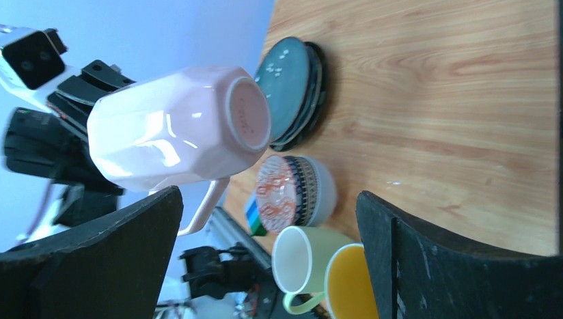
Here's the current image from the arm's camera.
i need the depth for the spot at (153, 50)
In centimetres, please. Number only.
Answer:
72
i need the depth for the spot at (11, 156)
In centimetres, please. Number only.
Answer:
30
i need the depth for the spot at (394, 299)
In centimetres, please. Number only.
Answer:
10
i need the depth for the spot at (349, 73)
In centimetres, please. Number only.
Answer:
49
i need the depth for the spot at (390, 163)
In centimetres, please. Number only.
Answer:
39
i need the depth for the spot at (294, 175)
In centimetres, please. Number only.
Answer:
40
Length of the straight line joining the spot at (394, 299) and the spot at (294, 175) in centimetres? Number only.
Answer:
30
